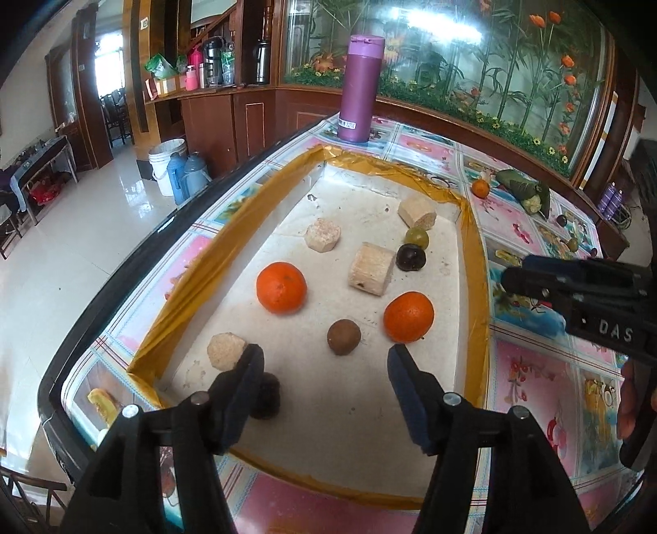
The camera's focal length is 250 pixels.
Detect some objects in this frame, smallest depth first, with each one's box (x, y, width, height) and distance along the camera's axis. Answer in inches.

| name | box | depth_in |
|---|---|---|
| beige yam chunk | [207, 332, 41, 40] | 5.3 |
| brown round ball | [327, 319, 34, 37] | 5.9 |
| beige yam chunk | [348, 242, 47, 54] | 6.9 |
| black round fruit | [396, 244, 30, 27] | 8.0 |
| green round fruit | [404, 227, 25, 23] | 8.6 |
| beige yam chunk | [398, 195, 38, 35] | 9.2 |
| dark green vegetable | [495, 169, 55, 51] | 13.8 |
| purple thermos bottle | [338, 35, 47, 108] | 14.6 |
| blue thermos jug | [167, 153, 23, 52] | 49.4 |
| white plastic bucket | [149, 139, 38, 57] | 49.9 |
| blue thermos jug | [184, 152, 27, 44] | 50.7 |

